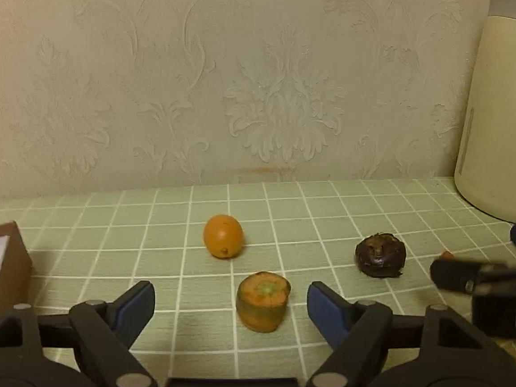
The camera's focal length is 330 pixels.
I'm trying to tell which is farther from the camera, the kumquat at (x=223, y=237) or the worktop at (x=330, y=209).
worktop
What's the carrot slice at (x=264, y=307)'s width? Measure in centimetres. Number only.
3.1
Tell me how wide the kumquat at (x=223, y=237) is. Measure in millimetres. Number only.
31
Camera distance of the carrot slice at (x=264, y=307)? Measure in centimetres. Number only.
18.5
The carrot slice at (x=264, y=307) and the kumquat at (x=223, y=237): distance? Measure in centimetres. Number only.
7.6
